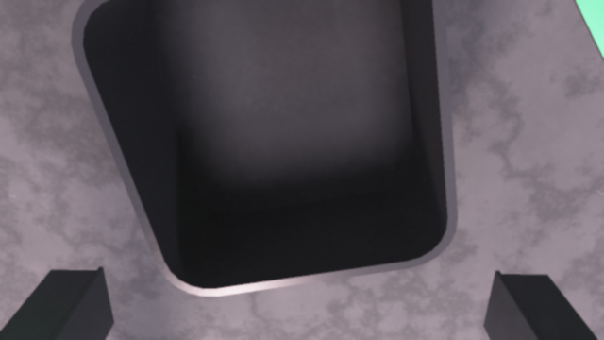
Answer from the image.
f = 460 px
In this image, the depth of the bin seen at (276,134) is roughly 30.9 centimetres.
The z-distance from the camera to the point at (515,170) is 32.0 centimetres.
Measured from the camera, the point at (158,135) is 27.3 centimetres away.
From the point at (158,135) to the bin seen at (276,134) it is 7.7 centimetres.
